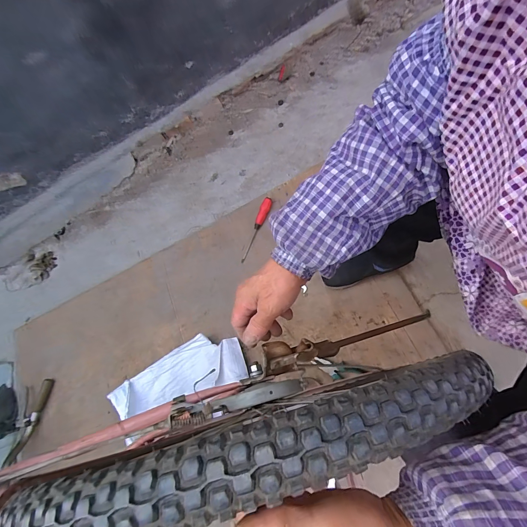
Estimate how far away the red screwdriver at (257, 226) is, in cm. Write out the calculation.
Edge pixels: (269, 197), (240, 262)
Physical size across the view ~ 23.1 cm
Size in the image = sqrt((269 - 240)**2 + (262 - 197)**2) = 71 px
Focal length ~ 300 px
Depth = focal length * physical size / size in the image = 300 * 23.1 / 71 = 97.6 cm
